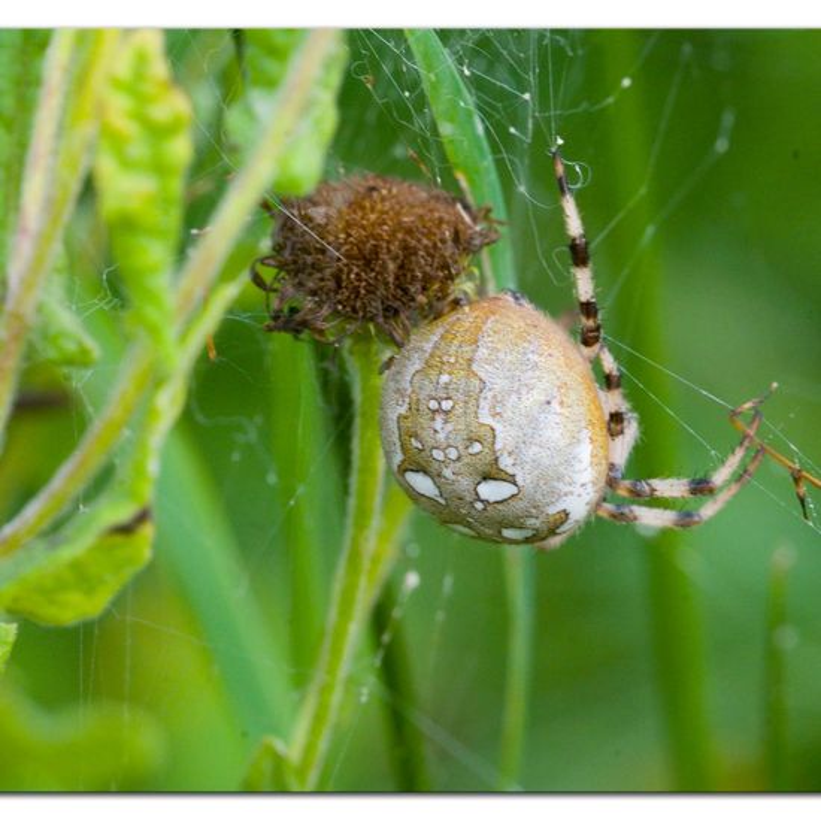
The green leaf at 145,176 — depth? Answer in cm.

9.8 cm

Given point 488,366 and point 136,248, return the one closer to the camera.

point 136,248

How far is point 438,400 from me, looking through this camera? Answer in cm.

13.5 cm

